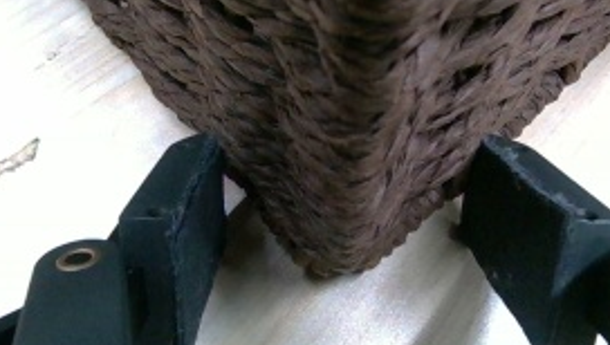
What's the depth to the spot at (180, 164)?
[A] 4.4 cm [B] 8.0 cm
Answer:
[B] 8.0 cm
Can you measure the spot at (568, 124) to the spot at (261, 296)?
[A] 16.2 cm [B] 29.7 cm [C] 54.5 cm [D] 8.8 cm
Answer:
[D] 8.8 cm
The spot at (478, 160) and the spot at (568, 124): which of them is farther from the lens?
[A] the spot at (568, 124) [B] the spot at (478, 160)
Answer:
[A] the spot at (568, 124)
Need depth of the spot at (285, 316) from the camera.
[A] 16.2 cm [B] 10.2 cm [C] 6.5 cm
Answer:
[B] 10.2 cm
